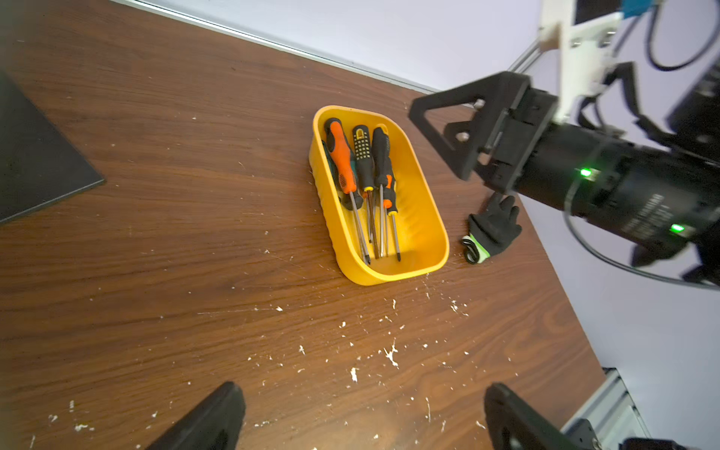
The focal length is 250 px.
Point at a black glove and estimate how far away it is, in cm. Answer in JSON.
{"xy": [496, 228], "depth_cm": 51.1}
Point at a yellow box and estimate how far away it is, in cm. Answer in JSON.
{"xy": [421, 228], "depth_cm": 39.9}
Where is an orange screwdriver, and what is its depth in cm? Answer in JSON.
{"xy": [338, 147], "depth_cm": 35.3}
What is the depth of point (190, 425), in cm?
7.0
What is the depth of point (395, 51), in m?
0.56
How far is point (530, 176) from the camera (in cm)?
19.6
